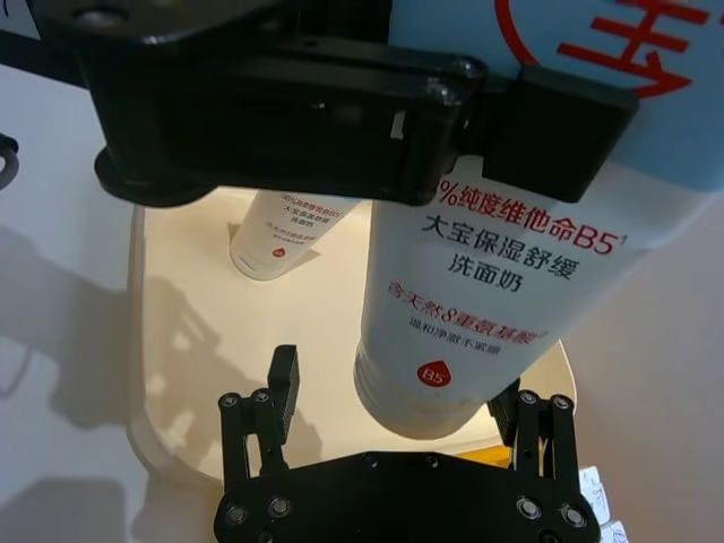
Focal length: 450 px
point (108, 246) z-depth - 29.6 cm
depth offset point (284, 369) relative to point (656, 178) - 8.8 cm
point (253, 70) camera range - 6.2 cm
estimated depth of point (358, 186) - 6.7 cm
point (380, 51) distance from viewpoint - 6.3 cm
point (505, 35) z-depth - 6.6 cm
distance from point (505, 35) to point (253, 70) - 3.8 cm
